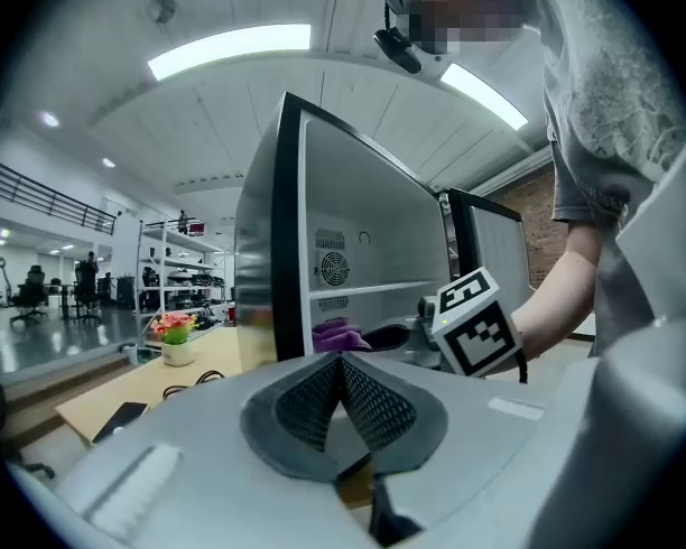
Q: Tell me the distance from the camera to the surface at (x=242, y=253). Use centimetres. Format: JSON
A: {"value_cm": 22.6}
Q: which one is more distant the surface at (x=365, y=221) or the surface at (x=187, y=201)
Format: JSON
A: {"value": "surface at (x=187, y=201)"}
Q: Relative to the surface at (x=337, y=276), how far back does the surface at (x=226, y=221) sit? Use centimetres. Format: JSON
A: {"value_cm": 332.5}
